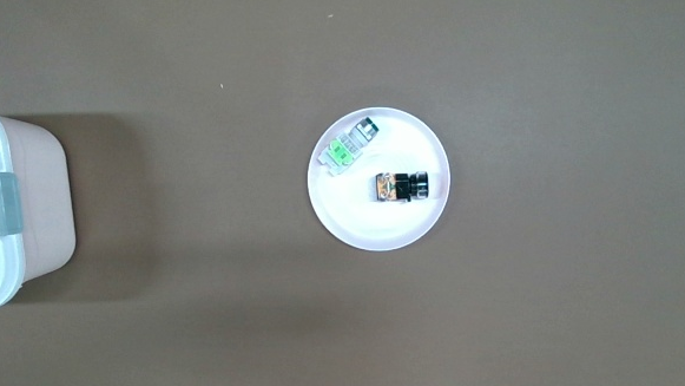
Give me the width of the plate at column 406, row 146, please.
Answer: 18.4 cm
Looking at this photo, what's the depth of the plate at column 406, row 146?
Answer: 59.7 cm
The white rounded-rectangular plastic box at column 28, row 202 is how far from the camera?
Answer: 51.6 cm
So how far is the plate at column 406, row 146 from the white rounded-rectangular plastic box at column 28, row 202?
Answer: 45.2 cm
